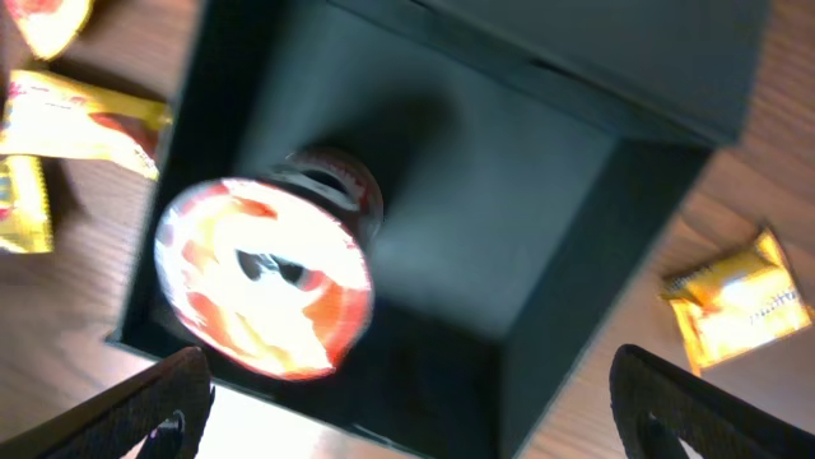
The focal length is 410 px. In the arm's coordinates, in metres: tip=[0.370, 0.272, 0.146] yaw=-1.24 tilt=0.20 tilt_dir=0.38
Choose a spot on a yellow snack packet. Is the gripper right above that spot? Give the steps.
Yellow snack packet: pixel (740, 310)
Where the gripper would land: (407, 228)
Gap right in the picture ≈ 0.186 m
Gap up in the picture ≈ -0.040 m
Picture right, in the arm's axes = (cos(yaw), sin(yaw)) = (cos(-1.24), sin(-1.24)) = (0.325, -0.946)
Picture up, in the arm's axes = (-sin(yaw), cos(yaw)) = (0.946, 0.325)
Move = gap right × picture right + gap up × picture up = 0.186 × (0.325, -0.946) + (-0.040) × (0.946, 0.325) = (0.023, -0.189) m
Target = tip + move = (0.370, 0.272) + (0.023, -0.189) = (0.393, 0.083) m
Distance to move = √(0.023² + (-0.189)²) = 0.190 m
Lined up (within 0.02 m)? 0.190 ≥ 0.02, so no
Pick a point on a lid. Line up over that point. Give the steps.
Lid: pixel (264, 276)
Where the gripper would land: (407, 228)
Gap right in the picture ≈ -0.047 m
Gap up in the picture ≈ 0.009 m (measured parallel to the ground, though from here the point appears below the landing spot)
Picture right, in the arm's axes = (cos(yaw), sin(yaw)) = (cos(-1.24), sin(-1.24)) = (0.325, -0.946)
Picture up, in the arm's axes = (-sin(yaw), cos(yaw)) = (0.946, 0.325)
Move = gap right × picture right + gap up × picture up = -0.047 × (0.325, -0.946) + 0.009 × (0.946, 0.325) = (-0.007, 0.047) m
Target = tip + move = (0.370, 0.272) + (-0.007, 0.047) = (0.363, 0.319) m
Distance to move = √((-0.007)² + 0.047²) = 0.048 m
Already lined up (within 0.02 m)? 0.048 ≥ 0.02, so no
